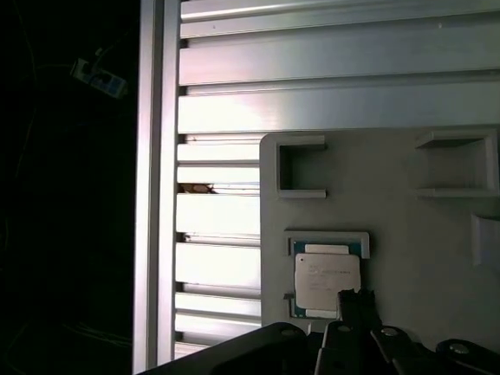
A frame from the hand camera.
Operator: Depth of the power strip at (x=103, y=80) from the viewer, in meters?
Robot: Roughly 1.373 m
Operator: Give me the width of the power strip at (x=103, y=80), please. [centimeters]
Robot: Roughly 8.4 cm
